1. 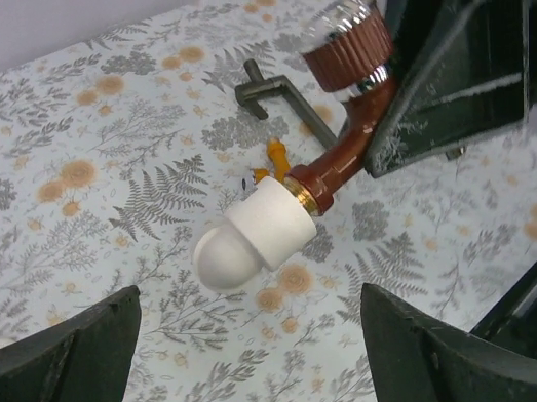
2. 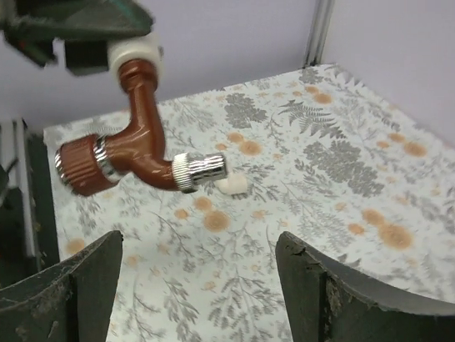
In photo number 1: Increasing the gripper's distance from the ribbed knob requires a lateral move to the left.
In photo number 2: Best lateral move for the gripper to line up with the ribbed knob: left.
